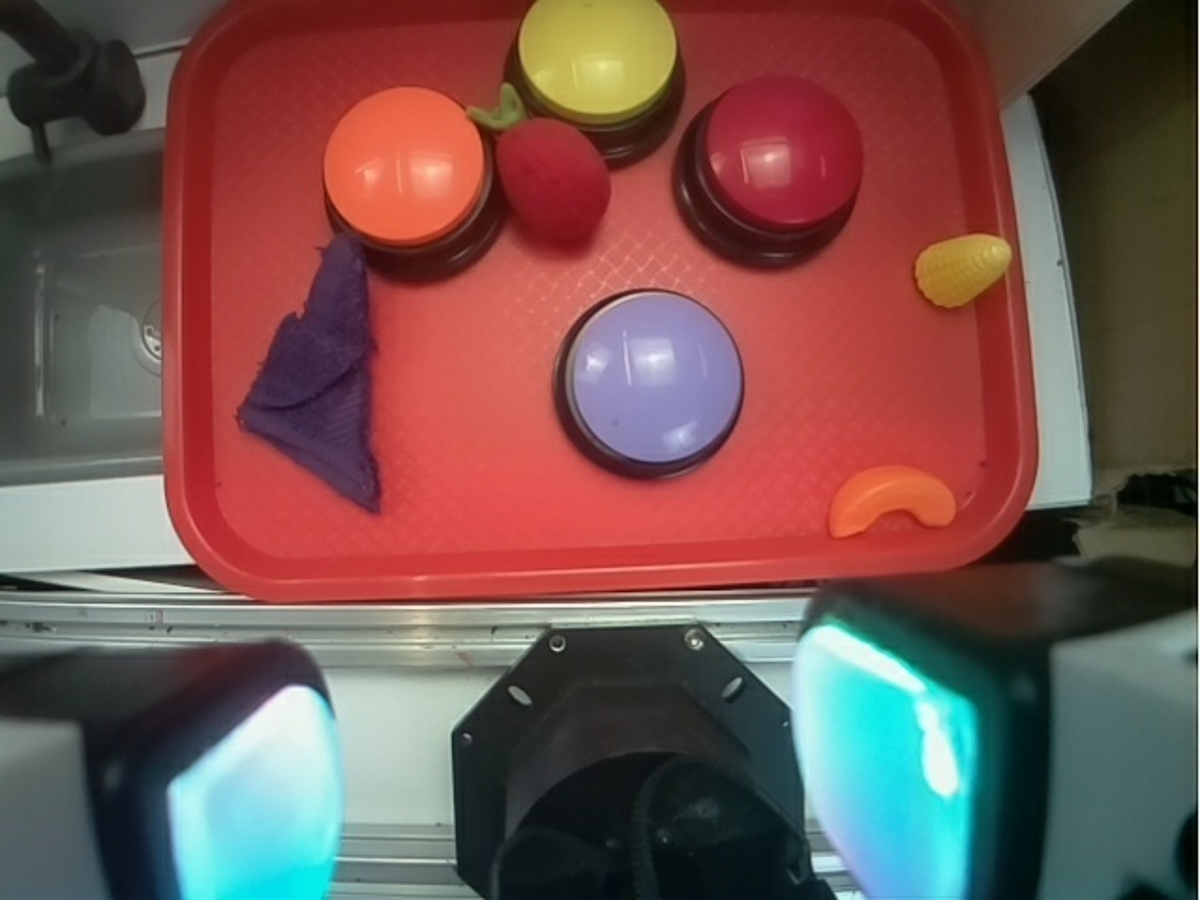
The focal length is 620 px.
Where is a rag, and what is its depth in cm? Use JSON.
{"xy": [325, 379], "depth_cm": 27.2}
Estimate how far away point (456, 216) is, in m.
0.267
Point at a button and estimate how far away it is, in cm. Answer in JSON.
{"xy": [651, 372], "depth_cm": 25.9}
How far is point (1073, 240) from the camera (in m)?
0.318
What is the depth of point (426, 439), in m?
0.289
